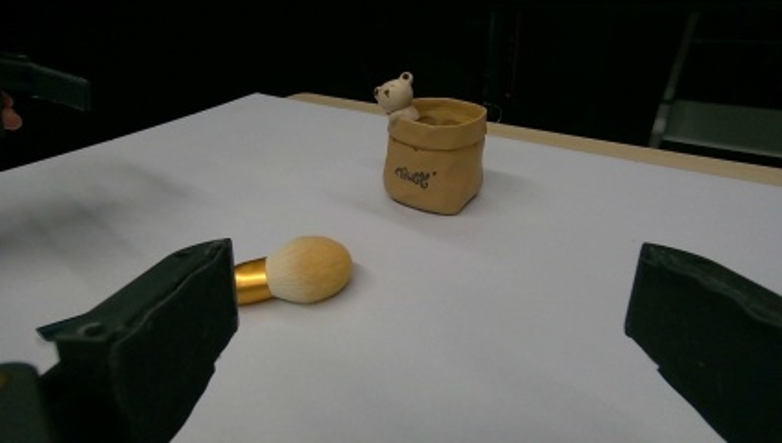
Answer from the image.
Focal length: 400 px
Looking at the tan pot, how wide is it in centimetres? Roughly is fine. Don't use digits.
eight centimetres
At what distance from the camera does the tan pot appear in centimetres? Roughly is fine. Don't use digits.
thirty centimetres
